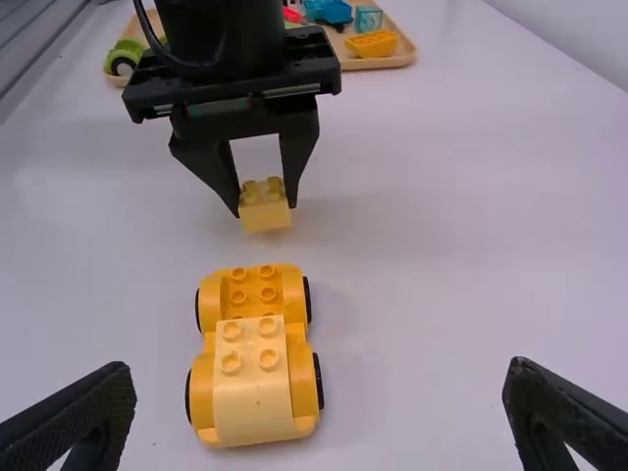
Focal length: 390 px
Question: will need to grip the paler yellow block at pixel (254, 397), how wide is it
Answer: 5.5 cm

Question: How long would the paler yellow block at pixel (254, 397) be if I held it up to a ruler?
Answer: 9.2 cm

